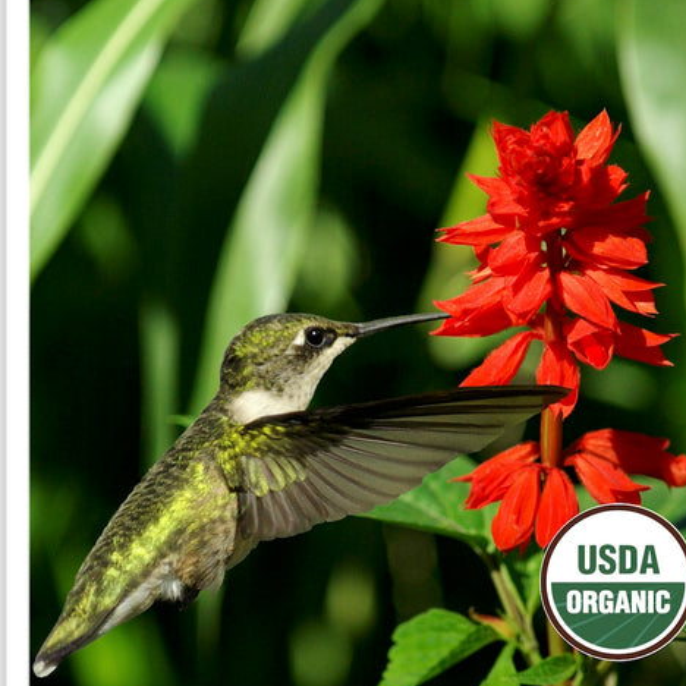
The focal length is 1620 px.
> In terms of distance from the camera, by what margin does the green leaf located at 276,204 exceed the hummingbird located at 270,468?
roughly 55 mm
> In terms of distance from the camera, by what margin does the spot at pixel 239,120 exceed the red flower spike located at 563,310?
roughly 76 mm
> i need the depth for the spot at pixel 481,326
roughly 248 mm
